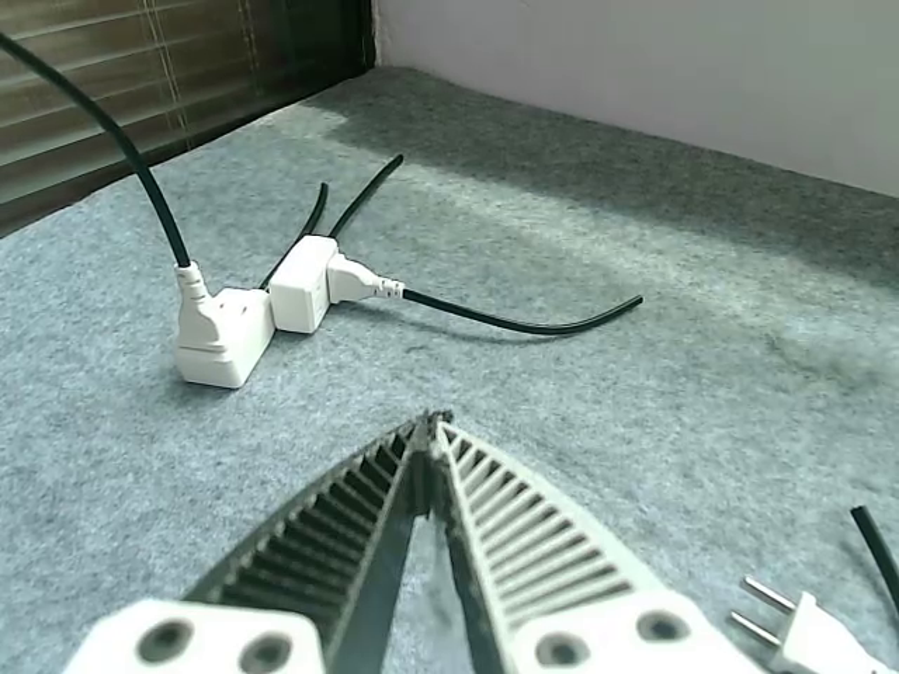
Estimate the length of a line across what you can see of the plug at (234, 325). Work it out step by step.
Real span: about 4.4 cm
Endpoints: (179, 325), (273, 325)
Apparent span = 273 - 179 = 94 px
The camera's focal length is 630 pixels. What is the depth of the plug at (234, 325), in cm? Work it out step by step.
Distance from the camera = focal length * real span / apparent span = 630 * 4.4 / 94 = 29.5 cm
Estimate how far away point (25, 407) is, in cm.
27.4
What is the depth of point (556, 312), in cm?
31.3
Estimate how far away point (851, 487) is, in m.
0.23
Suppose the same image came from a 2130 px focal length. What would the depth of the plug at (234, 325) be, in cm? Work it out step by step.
Distance from the camera = focal length * real span / apparent span = 2130 * 4.4 / 94 = 99.7 cm
